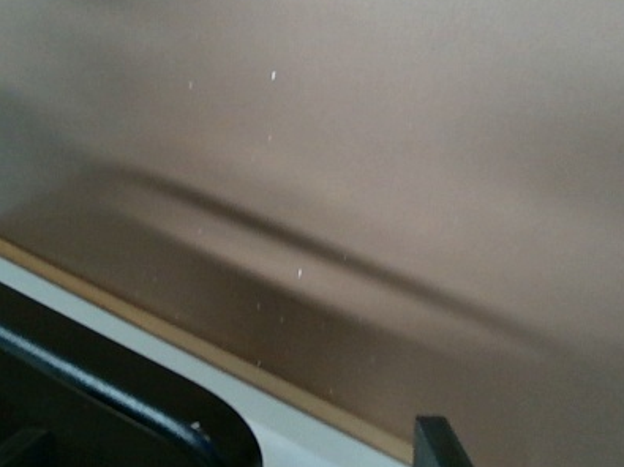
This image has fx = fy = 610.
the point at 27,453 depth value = 13.3 cm
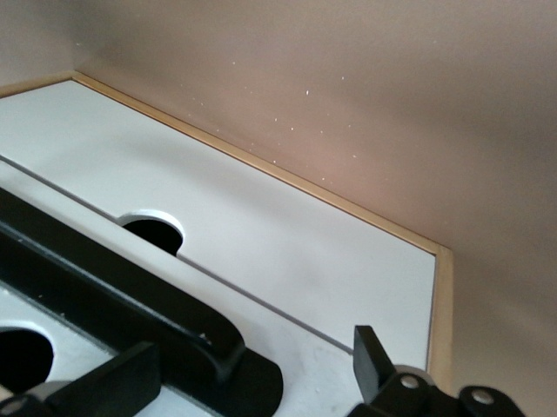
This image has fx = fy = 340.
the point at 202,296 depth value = 16.6 cm
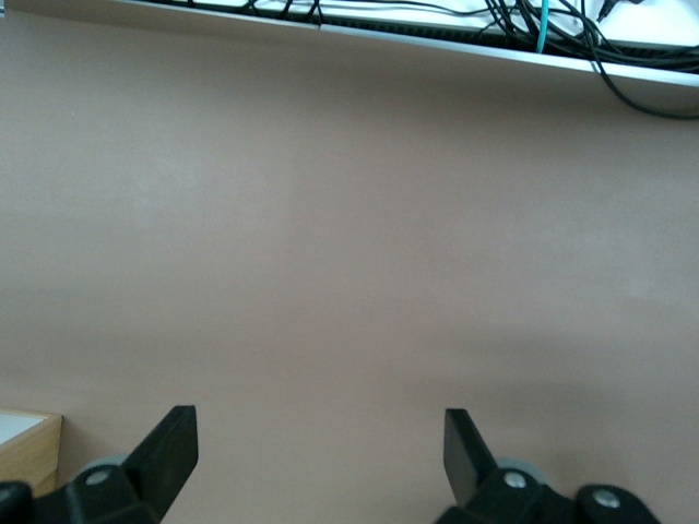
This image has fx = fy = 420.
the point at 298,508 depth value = 57.2 cm
